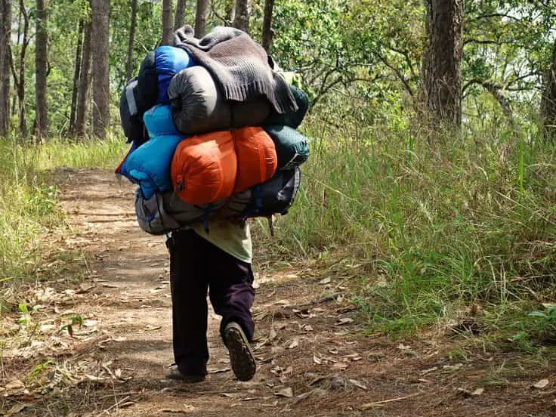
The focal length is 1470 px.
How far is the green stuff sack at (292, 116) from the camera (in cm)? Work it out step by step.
Opposite edges: (295, 86), (268, 126)
Physical size ≈ 23.8 cm
Size in the image = √((295 − 268)² + (126 − 86)²) = 48 px
Depth = focal length × physical size ÷ size in the image = 1470 × 23.8 ÷ 48 = 728.9 cm
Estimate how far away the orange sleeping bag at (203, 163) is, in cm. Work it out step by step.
Opposite edges: (202, 134), (202, 205)
Physical size ≈ 31.6 cm
Size in the image = 205 − 134 = 71 px
Depth = focal length × physical size ÷ size in the image = 1470 × 31.6 ÷ 71 = 654.3 cm
